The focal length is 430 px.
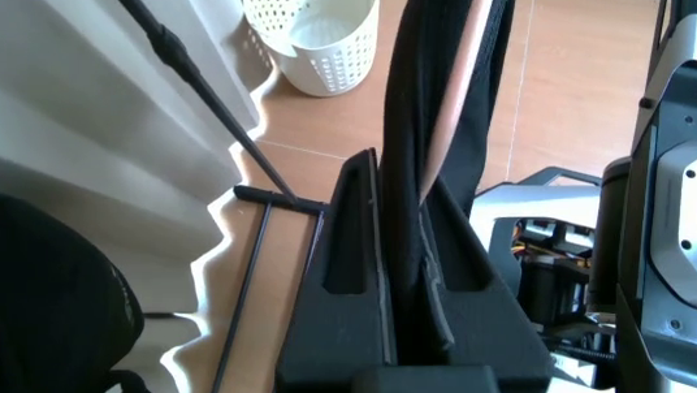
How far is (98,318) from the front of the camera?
0.507 m

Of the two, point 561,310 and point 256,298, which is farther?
point 256,298

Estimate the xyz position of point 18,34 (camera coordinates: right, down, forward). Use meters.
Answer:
(-0.423, -0.208, 0.539)

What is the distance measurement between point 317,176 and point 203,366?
2.159ft

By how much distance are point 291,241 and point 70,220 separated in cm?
67.3

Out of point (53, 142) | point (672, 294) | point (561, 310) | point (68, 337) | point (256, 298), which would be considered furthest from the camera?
point (256, 298)

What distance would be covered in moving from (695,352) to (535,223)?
79.8 cm

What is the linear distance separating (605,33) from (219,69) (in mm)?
1278

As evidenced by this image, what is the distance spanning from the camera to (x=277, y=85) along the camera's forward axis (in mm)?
1503

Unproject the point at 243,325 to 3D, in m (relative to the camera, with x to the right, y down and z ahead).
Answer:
(-0.308, 0.381, 1.262)

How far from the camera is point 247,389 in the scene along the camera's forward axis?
47.49 inches

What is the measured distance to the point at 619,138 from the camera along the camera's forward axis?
1283mm

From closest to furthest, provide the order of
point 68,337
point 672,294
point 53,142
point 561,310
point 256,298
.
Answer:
1. point 672,294
2. point 68,337
3. point 53,142
4. point 561,310
5. point 256,298

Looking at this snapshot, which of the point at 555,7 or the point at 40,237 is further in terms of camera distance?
the point at 555,7

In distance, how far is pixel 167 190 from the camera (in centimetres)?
103.0

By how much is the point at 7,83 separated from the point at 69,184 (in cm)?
17.9

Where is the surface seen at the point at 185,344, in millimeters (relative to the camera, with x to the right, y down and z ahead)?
(-475, 430, 1249)

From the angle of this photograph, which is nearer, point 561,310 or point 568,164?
point 561,310

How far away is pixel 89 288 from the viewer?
510mm

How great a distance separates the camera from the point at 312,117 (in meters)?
1.445

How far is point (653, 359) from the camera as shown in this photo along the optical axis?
31.4 centimetres

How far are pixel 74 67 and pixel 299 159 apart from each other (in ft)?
2.667

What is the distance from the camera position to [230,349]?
1245mm
